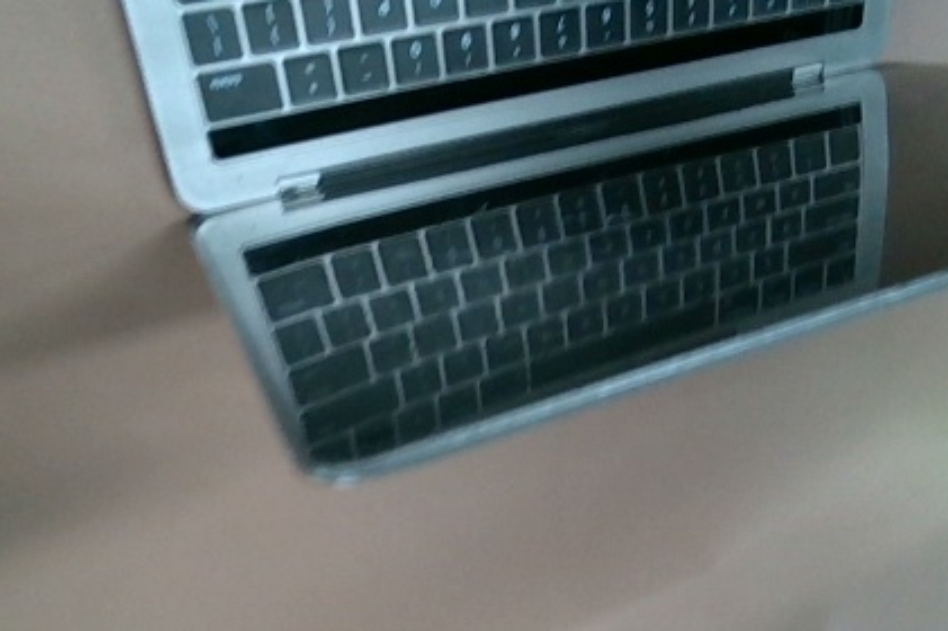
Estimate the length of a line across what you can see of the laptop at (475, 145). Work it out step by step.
Physical span: about 25.5 cm
Edge pixels: (163, 145), (886, 145)
Apparent span = 886 - 163 = 723 px
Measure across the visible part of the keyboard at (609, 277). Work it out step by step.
Physical span: about 18.0 cm
Edge pixels: (280, 359), (859, 216)
Apparent span = sqrt((859 - 280)^2 + (359 - 216)^2) = 596 px
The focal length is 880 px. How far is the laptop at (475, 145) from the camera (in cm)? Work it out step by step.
Depth = focal length * physical span / apparent span = 880 * 25.5 / 723 = 31.0 cm
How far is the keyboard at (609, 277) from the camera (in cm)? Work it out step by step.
Depth = focal length * physical span / apparent span = 880 * 18.0 / 596 = 26.6 cm
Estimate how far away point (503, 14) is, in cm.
30.9
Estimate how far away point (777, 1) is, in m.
0.347
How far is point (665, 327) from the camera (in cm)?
23.3
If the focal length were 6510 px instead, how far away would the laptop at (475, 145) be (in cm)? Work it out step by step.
Depth = focal length * physical span / apparent span = 6510 * 25.5 / 723 = 229.6 cm
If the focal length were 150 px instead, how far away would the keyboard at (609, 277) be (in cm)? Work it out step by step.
Depth = focal length * physical span / apparent span = 150 * 18.0 / 596 = 4.5 cm
